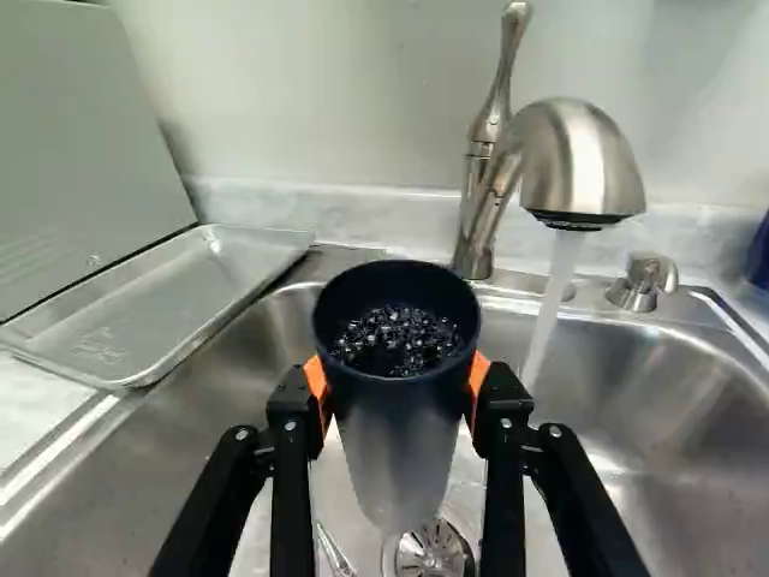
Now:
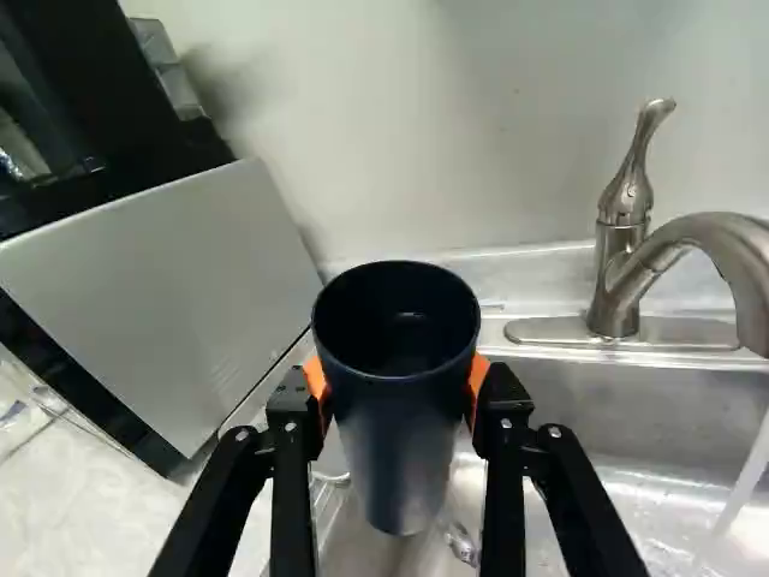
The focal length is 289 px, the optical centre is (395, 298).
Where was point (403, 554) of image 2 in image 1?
hidden
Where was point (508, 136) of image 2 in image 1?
[403, 57]
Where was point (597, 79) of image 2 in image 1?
[490, 13]
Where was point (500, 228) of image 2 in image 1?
[389, 167]
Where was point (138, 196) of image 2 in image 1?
out of view
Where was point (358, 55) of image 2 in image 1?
out of view
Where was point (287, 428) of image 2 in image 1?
on the gripper
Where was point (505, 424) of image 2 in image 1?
on the gripper
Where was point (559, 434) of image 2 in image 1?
on the gripper
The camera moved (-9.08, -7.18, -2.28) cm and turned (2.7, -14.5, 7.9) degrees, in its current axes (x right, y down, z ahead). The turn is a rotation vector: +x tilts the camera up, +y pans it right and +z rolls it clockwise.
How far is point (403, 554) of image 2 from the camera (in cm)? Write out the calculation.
Match in image 1: hidden, so can't triangulate
Depth by eye ≈ 37.9 cm
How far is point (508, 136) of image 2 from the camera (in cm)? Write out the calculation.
Match in image 1: (403, 57)
Lens distortion: small
Corrected for the turn = (403, 57) rotated by (-2.7, 14.5, -7.9) degrees = (444, 70)
Disparity in y = 70 − 136 = -66 px
Pixels from centre = 70 − 298 = -228 px
Depth = (focal length × move down − pixels from centre × move ahead) ÷ disparity = (289 × (-7.18) − (-228) × (-2.28)) ÷ (-66) = (-2075.02 − 519.84) ÷ (-66) = -2594.86 ÷ (-66) = 39.3 cm
